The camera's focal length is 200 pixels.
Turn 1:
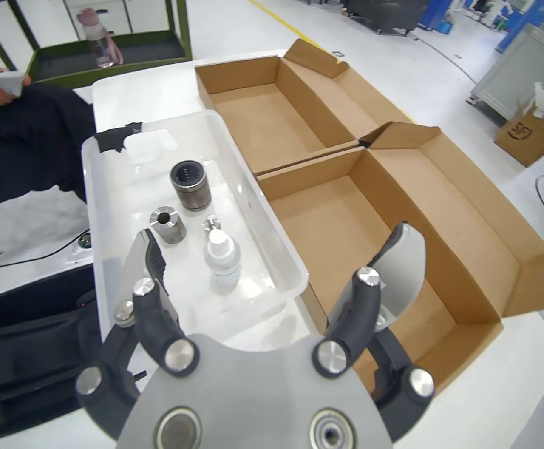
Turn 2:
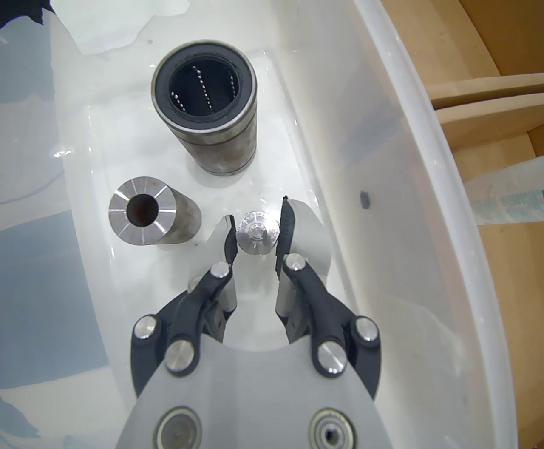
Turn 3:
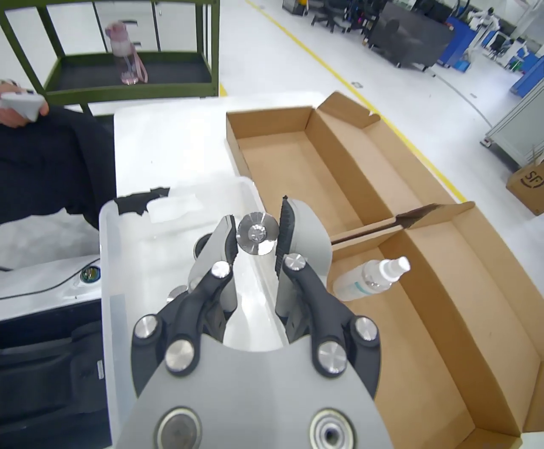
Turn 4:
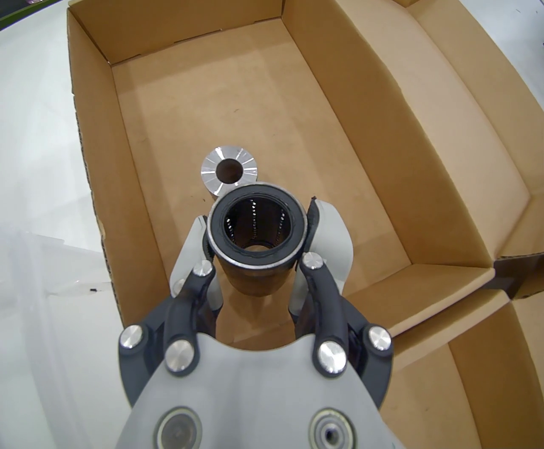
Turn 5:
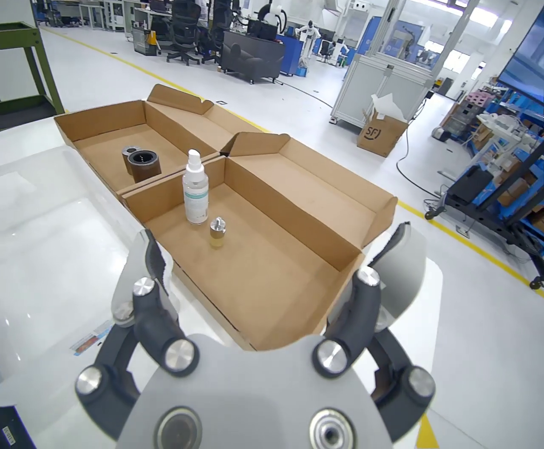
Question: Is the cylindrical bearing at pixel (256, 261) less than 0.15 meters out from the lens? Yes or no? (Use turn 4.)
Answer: Yes

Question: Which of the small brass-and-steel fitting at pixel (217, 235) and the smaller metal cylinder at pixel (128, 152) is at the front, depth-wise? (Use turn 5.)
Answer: small brass-and-steel fitting

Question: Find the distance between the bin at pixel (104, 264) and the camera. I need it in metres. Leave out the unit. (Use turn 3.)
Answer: 0.21

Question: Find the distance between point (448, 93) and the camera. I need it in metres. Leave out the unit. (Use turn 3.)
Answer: 2.42

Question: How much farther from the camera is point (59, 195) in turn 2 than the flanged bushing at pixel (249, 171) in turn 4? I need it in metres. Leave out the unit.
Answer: 0.02

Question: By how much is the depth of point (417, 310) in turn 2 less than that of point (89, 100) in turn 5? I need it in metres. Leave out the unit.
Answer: 1.76

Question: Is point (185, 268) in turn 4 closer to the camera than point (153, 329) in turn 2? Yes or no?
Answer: No

